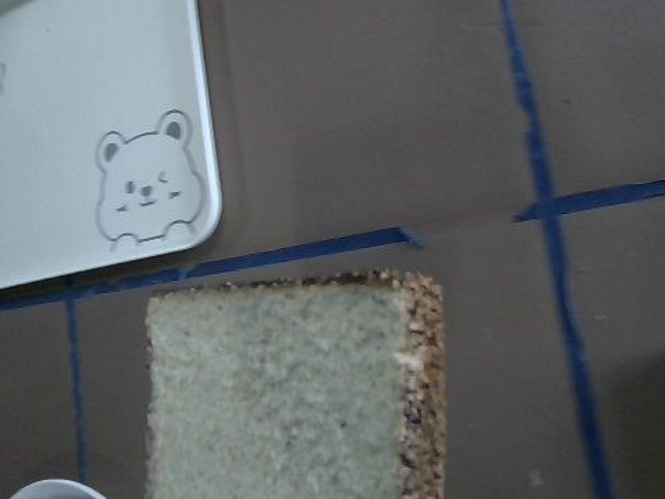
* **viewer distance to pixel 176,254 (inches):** 19.0
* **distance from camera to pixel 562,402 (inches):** 13.7
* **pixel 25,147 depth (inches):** 22.7
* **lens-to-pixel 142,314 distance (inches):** 19.6
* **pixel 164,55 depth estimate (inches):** 19.6
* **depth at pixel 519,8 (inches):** 14.5
